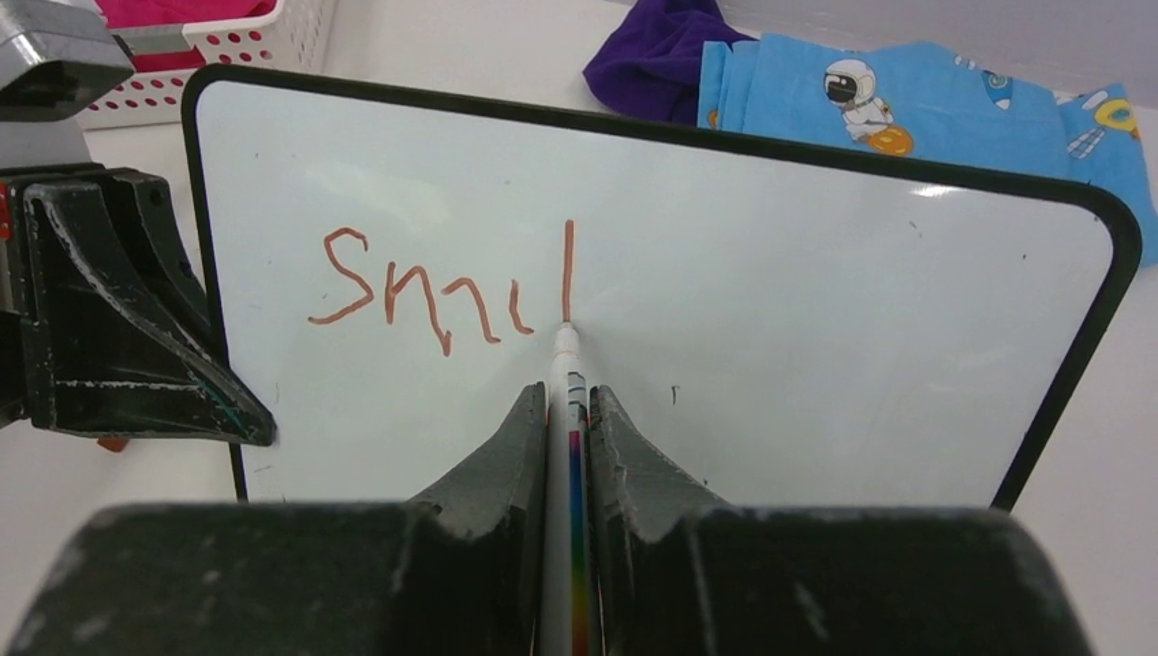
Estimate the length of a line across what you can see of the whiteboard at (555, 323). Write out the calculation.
Real size ~ 28.4 cm
Edges: (208, 278), (1071, 390)
Size in pixels = sqrt((1071 - 208)**2 + (390 - 278)**2) = 870 px
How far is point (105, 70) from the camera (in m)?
0.218
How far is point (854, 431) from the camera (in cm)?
16.7
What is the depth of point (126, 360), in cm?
23.6
